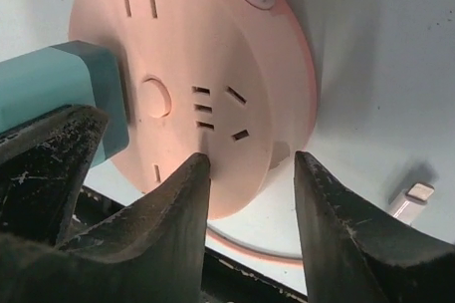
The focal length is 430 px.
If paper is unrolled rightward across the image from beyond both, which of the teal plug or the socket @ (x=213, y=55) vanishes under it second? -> the socket
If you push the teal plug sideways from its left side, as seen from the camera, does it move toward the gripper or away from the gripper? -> toward the gripper
